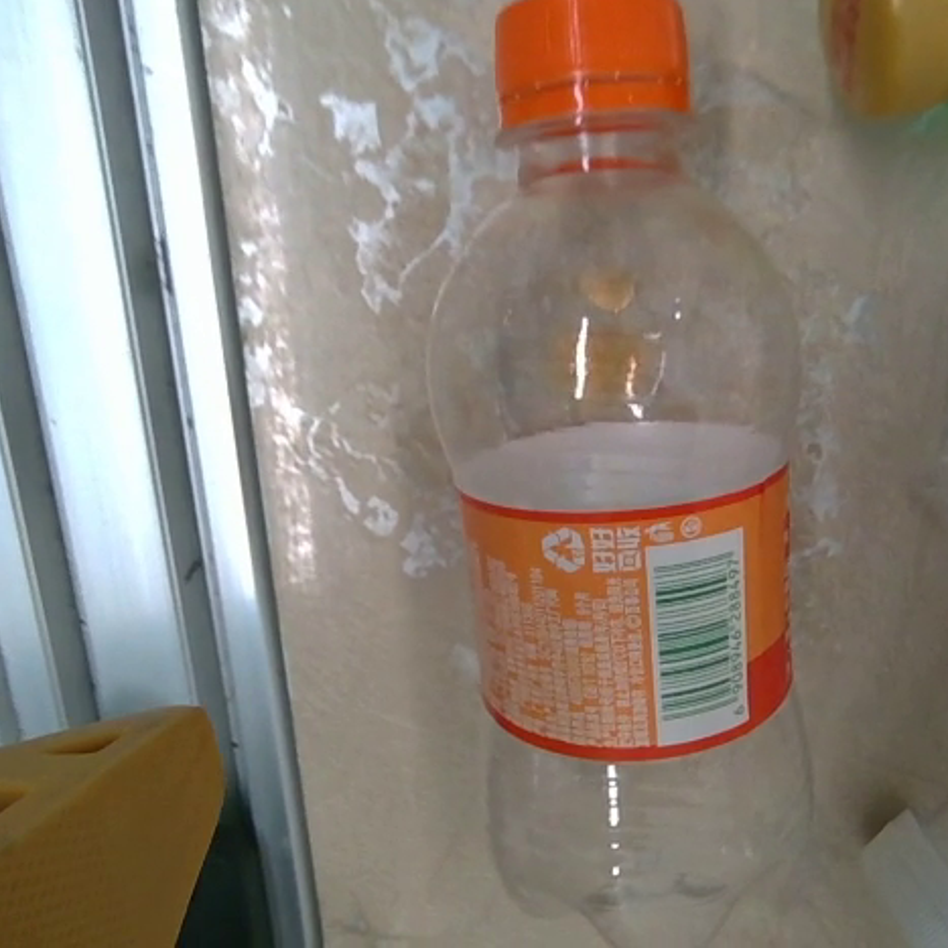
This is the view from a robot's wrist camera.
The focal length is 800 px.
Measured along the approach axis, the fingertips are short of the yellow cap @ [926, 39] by 2.5 in.
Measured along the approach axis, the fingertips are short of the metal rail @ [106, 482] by 3.0 in.
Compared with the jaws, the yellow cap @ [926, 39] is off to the right.
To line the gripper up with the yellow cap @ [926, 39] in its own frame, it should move 1.9 in right and 2.9 in up.
